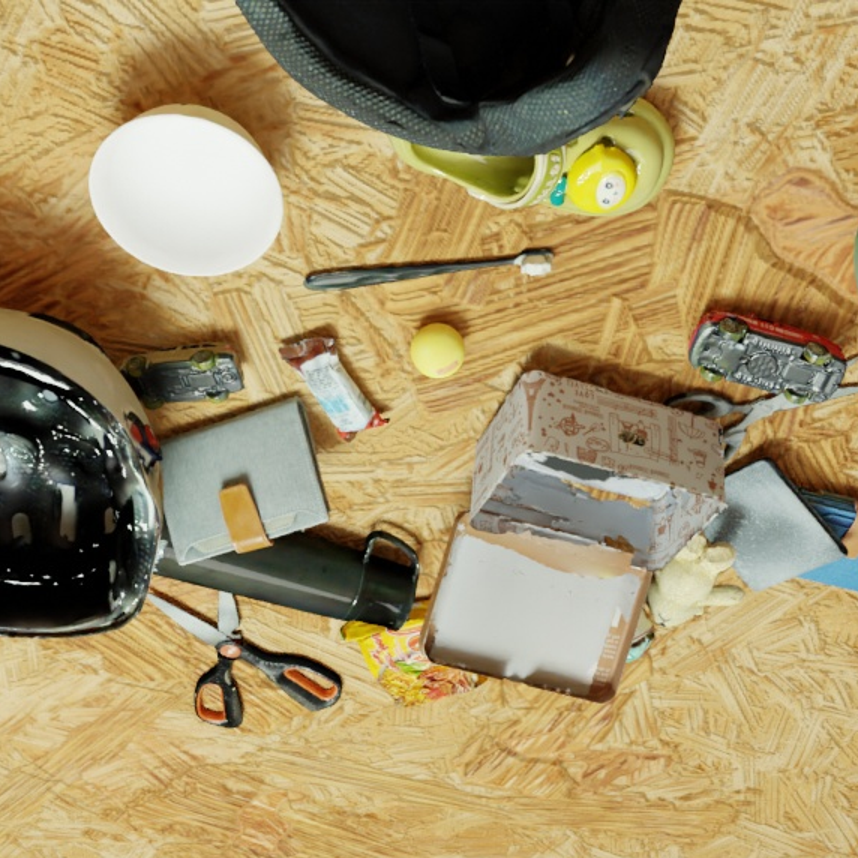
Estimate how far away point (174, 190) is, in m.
0.850
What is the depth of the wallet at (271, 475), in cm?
107.4
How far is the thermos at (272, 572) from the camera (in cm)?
116.3
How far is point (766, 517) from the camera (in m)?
1.166
